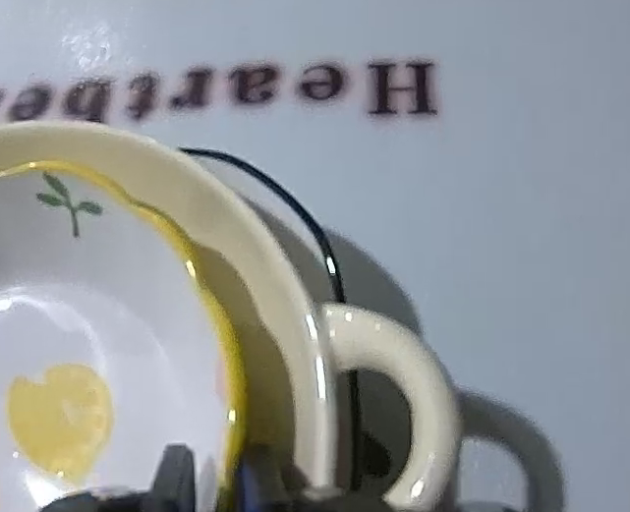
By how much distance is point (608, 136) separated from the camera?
25.5 centimetres

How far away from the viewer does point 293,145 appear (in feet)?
0.878

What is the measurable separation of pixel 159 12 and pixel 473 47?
0.138 m

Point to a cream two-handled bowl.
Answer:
(267, 238)

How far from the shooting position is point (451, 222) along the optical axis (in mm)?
247

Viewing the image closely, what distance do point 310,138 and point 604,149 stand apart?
0.109m

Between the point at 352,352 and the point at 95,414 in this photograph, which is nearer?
the point at 352,352

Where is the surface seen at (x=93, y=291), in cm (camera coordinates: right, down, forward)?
(-6.2, 1.0, 19.8)

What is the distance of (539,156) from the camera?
0.255m

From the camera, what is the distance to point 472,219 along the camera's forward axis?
0.246 m

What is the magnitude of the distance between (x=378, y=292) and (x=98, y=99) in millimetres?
145

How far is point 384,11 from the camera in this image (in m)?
0.294

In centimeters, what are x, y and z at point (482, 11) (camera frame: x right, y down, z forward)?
(7.1, -10.2, 28.9)

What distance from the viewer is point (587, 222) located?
0.792 ft

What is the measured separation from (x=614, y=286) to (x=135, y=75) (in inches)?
8.07

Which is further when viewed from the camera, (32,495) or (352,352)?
(32,495)

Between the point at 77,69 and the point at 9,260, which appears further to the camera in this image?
the point at 77,69

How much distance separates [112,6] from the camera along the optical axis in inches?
12.54
